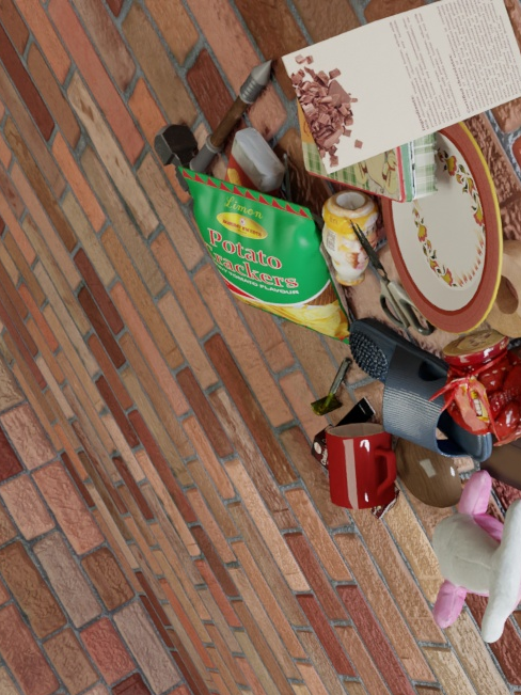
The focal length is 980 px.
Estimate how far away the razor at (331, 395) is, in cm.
134.0
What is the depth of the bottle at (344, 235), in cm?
111.9
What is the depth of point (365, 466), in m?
1.247
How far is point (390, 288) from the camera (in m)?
1.091
